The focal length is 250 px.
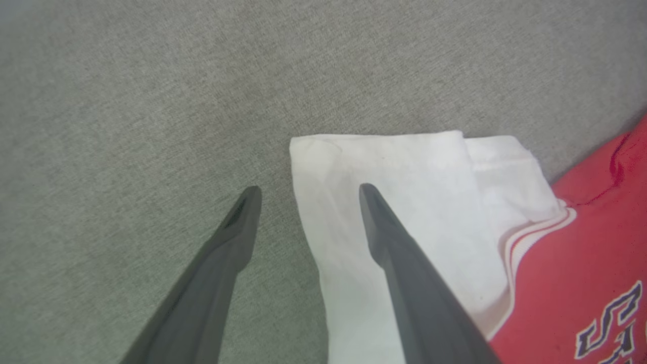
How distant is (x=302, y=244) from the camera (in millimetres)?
127

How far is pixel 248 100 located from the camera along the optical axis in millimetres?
129

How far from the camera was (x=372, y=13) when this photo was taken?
13.9cm

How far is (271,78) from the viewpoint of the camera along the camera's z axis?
13.1 cm

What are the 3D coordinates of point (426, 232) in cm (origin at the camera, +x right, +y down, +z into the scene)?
(5.5, 3.1, 13.1)

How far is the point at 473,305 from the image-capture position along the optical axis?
0.428 ft

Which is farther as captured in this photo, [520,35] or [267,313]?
[520,35]

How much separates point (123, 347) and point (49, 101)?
13.3cm

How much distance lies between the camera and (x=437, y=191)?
133 mm

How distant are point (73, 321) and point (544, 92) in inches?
11.41

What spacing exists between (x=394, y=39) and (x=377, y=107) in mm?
42

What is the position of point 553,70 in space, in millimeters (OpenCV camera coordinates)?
(144, -65, 149)

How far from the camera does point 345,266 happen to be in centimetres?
12.7

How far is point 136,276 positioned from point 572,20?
30.1cm

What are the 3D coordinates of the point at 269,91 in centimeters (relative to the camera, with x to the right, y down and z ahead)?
(-2.8, -4.4, 13.0)

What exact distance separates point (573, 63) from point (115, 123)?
0.896 ft

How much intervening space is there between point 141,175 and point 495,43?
21.1 cm

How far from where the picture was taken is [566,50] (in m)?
0.151

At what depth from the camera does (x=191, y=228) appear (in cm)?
12.2

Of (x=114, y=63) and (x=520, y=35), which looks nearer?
(x=114, y=63)
